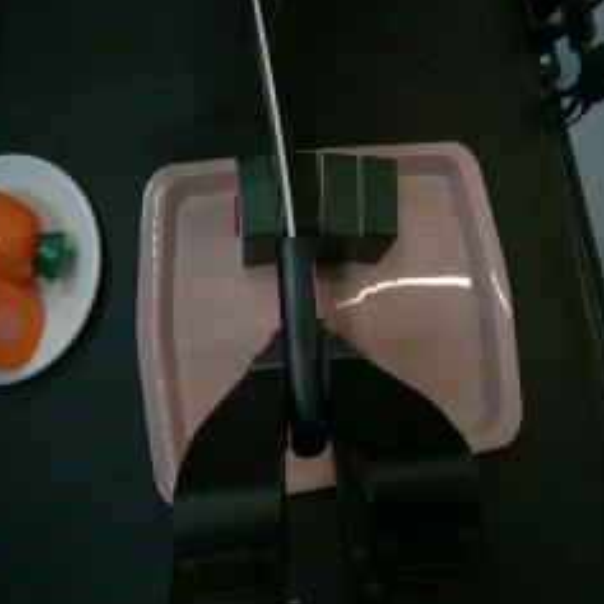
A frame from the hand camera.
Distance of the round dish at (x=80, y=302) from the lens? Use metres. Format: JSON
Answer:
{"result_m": 0.204}
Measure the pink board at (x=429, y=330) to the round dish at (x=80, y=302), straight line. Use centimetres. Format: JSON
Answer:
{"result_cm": 19.2}
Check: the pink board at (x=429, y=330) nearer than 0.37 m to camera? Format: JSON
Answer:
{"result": true}
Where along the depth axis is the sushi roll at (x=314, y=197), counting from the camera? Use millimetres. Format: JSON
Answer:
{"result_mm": 195}
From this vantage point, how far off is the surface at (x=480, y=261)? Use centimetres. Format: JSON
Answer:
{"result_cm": 23.9}
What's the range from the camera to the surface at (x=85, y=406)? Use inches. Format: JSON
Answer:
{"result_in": 8.0}
